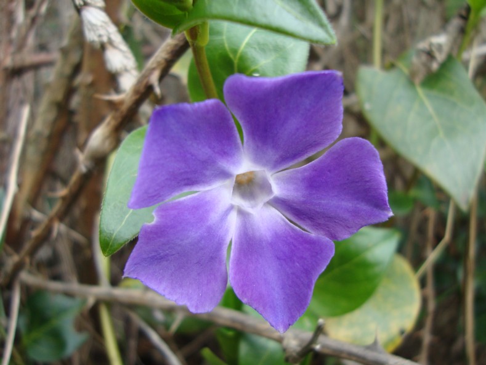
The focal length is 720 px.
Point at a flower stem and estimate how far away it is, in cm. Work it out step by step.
Position in the image: (201, 58)
Opposite edges: (195, 26), (210, 97)
Apparent size = √((210 − 195)² + (97 − 26)²) = 73 px
Actual size ≈ 1.1 cm
Depth = focal length × actual size / apparent size = 720 × 1.1 / 73 = 10.8 cm
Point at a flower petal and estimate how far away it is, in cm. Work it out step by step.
Position in the image: (186, 250)
Opposite edges: (165, 296), (215, 188)
Apparent size = √((215 − 165)² + (296 − 188)²) = 119 px
Actual size ≈ 1.9 cm
Depth = focal length × actual size / apparent size = 720 × 1.9 / 119 = 11.5 cm
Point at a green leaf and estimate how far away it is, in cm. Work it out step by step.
Position in the image: (431, 123)
Opposite edges: (363, 67), (480, 171)
Apparent size = √((480 − 363)² + (171 − 67)²) = 157 px
Actual size ≈ 3.3 cm
Depth = focal length × actual size / apparent size = 720 × 3.3 / 157 = 15.1 cm
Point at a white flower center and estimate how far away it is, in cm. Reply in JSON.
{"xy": [252, 189], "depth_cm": 12.8}
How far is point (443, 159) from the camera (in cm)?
14.3
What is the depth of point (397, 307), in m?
0.161
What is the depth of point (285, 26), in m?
0.096
